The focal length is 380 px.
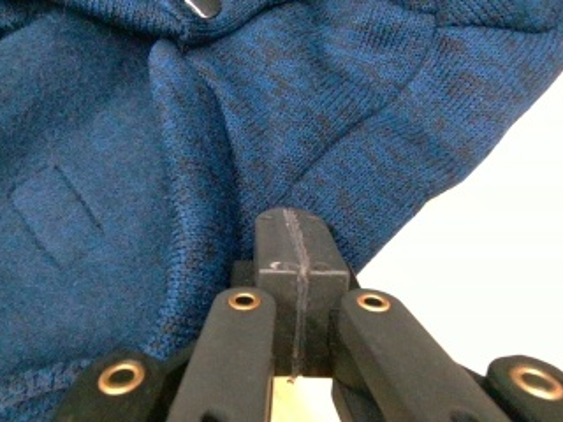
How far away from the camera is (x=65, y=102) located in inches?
4.70

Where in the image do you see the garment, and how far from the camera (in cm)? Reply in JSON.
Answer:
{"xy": [53, 176], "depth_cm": 10.8}

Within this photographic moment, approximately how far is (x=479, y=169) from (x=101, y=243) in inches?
4.34

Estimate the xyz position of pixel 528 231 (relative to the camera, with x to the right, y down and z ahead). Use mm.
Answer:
(75, 6, 123)

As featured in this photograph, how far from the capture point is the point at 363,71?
119mm

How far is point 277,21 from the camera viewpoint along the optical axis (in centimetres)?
14.0

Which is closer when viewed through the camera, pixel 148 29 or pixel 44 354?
pixel 44 354

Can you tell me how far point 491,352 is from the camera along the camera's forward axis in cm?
11.1

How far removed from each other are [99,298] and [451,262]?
10.0 centimetres

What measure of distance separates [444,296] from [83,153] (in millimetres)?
117

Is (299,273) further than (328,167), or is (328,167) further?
(328,167)

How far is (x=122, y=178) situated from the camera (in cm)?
10.9

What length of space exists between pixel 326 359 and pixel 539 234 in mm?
86

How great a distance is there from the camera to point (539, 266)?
120 millimetres

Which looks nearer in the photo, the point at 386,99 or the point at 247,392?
the point at 247,392

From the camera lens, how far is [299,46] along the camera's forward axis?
12.8cm

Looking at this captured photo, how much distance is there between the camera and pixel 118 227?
100 mm

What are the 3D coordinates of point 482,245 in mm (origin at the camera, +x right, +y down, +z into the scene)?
(61, 10, 121)
